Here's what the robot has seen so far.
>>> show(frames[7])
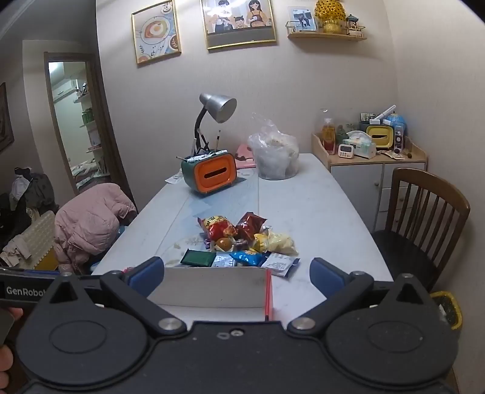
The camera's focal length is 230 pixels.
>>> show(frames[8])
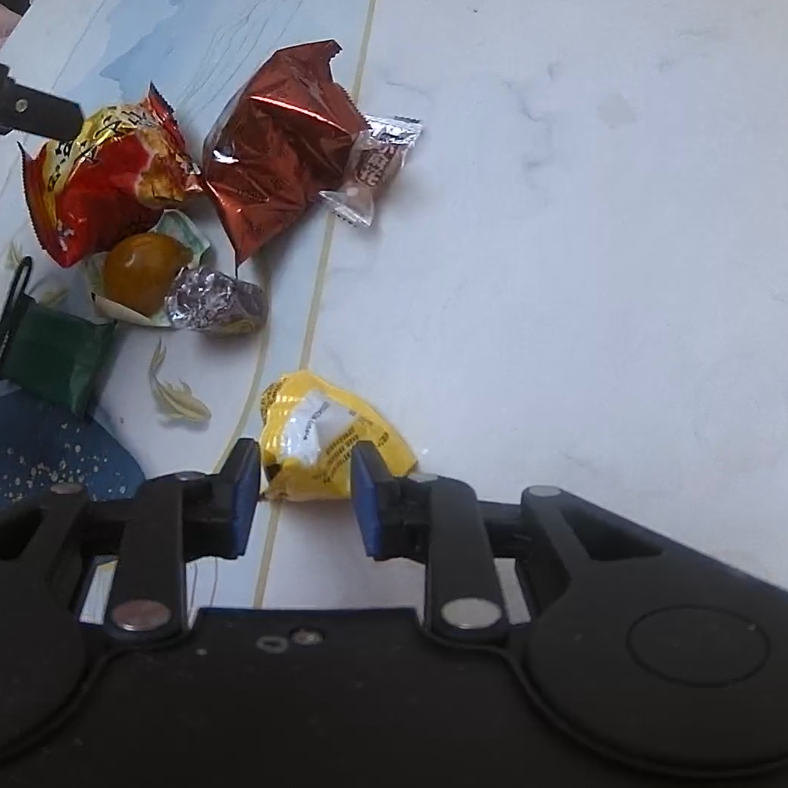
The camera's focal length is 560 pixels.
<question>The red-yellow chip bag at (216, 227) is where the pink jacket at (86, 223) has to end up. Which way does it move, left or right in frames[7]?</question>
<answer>right</answer>
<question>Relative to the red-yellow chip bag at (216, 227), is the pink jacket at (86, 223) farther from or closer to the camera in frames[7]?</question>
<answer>farther</answer>
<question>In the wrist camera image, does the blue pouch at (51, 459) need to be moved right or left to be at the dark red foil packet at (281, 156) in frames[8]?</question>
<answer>right</answer>
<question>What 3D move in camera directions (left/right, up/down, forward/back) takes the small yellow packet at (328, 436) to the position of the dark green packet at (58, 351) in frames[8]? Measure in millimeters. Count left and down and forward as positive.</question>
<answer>[+140, -12, +146]</answer>
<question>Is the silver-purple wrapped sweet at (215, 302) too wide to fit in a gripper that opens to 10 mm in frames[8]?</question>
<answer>yes</answer>
